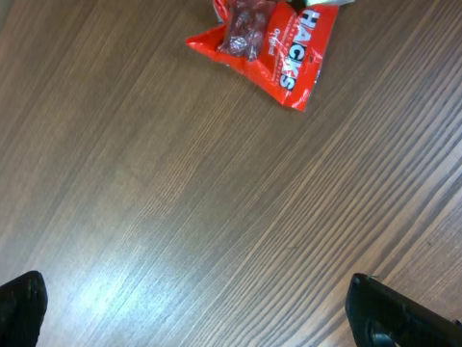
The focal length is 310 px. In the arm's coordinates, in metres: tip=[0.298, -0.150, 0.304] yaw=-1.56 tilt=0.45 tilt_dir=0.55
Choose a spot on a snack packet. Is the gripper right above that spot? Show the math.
Snack packet: pixel (269, 41)
Where the gripper would land: (256, 188)
Offset right in the image ≈ 0.014 m
Offset up in the image ≈ 0.170 m
Image right, in the arm's axes = (cos(yaw), sin(yaw)) = (cos(-1.56), sin(-1.56)) = (0.011, -1.000)
Image up, in the arm's axes = (-sin(yaw), cos(yaw)) = (1.000, 0.011)
Move = offset right · image right + offset up · image up = 0.014 · (0.011, -1.000) + 0.170 · (1.000, 0.011) = (0.170, -0.012) m
New position = tip + move = (0.298, -0.150) + (0.170, -0.012) = (0.468, -0.162) m
Length of the move = √(0.170² + (-0.012)²) = 0.170 m
Lined up (within 0.02 m)? 0.170 ≥ 0.02, so no
